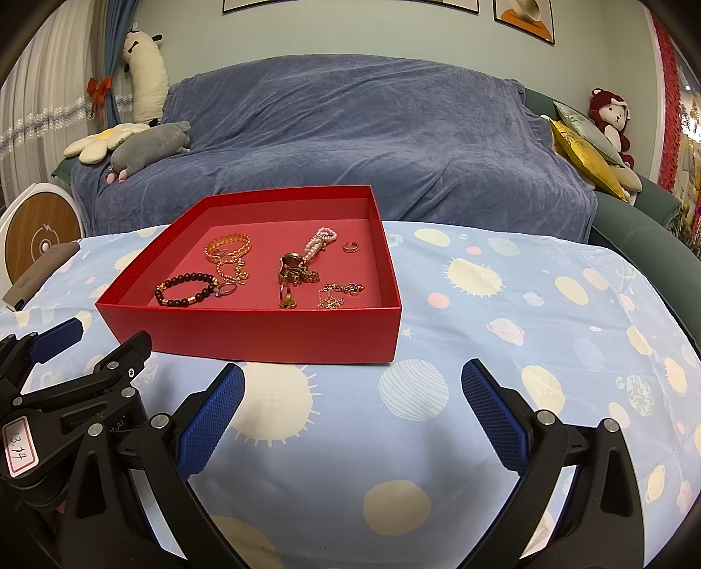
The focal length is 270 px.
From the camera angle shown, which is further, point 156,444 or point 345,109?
point 345,109

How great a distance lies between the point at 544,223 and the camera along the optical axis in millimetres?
743

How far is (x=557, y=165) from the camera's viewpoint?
32.87 inches

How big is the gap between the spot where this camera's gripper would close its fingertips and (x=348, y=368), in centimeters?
5.3

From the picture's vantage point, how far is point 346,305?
8.81 inches

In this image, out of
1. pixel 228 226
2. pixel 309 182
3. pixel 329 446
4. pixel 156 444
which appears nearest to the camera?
pixel 156 444

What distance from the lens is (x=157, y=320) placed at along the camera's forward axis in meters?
0.151

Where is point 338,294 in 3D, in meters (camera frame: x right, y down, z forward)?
(-0.011, 0.010, 0.237)

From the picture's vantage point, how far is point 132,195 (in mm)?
735

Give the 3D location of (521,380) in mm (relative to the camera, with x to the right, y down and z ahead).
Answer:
(125, 71, 160)

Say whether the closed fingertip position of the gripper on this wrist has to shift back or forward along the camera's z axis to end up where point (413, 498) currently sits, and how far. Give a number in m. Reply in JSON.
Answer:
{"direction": "back", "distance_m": 0.023}

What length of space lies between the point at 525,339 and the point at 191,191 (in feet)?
3.091

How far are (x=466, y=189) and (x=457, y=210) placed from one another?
0.075 meters

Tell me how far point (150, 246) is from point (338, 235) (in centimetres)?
22.2

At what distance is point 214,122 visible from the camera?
1081mm

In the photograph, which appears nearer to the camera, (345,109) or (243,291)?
(243,291)

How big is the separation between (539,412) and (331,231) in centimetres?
29.1

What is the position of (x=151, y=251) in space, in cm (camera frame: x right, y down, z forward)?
(-21.2, -3.4, 22.9)

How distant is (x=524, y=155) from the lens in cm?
88.2

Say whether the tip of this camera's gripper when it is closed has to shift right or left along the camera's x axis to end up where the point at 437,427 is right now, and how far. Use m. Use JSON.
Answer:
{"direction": "right", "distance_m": 0.051}

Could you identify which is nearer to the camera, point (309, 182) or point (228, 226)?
point (228, 226)

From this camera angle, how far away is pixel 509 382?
16.0 centimetres

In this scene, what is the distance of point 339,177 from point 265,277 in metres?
0.563

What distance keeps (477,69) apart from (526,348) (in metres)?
1.675

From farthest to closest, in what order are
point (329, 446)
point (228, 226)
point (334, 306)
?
point (228, 226), point (334, 306), point (329, 446)

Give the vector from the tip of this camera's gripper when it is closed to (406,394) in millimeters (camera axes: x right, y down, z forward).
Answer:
(35, 35, 33)

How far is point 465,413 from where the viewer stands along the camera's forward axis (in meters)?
0.147
